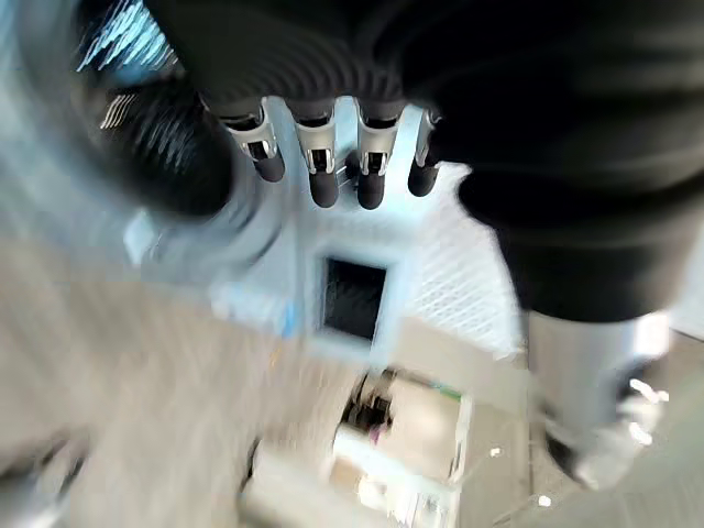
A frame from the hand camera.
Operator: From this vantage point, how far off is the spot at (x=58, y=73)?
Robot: Roughly 0.416 m
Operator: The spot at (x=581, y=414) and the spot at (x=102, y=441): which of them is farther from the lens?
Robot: The spot at (x=102, y=441)
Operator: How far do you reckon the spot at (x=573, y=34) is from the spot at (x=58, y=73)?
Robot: Roughly 0.569 m
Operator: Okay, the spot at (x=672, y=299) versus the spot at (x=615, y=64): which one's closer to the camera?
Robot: The spot at (x=615, y=64)
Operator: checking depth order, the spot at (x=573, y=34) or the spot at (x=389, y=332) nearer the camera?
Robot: The spot at (x=573, y=34)
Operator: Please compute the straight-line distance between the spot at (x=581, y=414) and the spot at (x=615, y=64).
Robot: Roughly 0.201 m
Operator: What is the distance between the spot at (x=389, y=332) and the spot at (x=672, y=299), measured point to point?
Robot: Roughly 0.346 m
